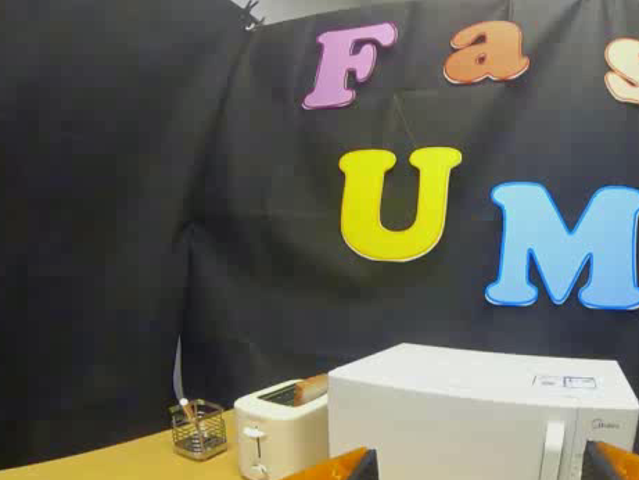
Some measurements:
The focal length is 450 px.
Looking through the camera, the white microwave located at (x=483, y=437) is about 47 cm away.
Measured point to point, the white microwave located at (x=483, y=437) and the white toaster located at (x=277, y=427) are 30 cm apart.
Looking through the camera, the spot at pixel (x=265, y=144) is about 128 cm away.
